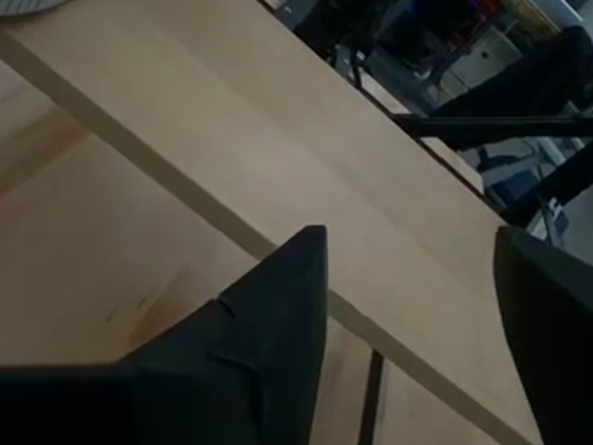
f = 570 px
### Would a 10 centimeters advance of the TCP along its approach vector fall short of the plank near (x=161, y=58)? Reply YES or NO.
YES.

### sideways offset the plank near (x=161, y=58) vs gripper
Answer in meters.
Left: 0.103 meters.

